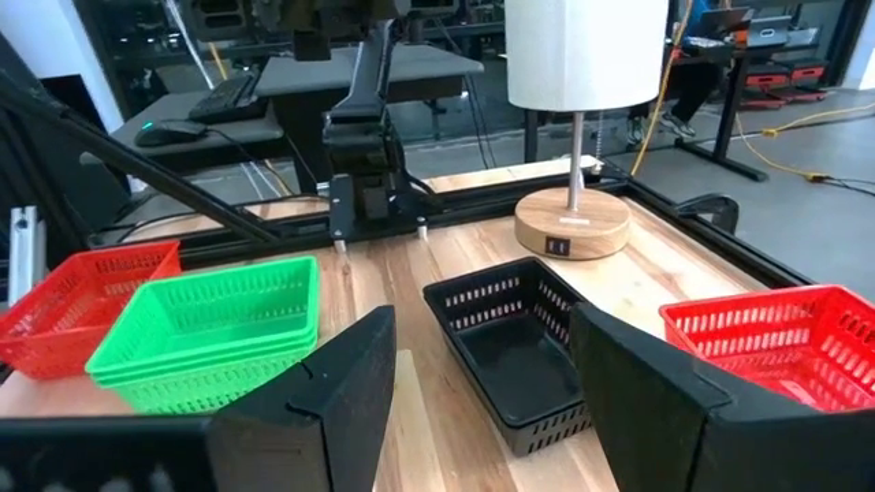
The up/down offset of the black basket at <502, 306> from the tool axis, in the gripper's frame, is 5.4 inches down.
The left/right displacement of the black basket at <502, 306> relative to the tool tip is 1.6 inches to the right.
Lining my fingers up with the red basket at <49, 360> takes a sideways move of 13.6 inches to the left.
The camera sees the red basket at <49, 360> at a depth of 14.6 inches.
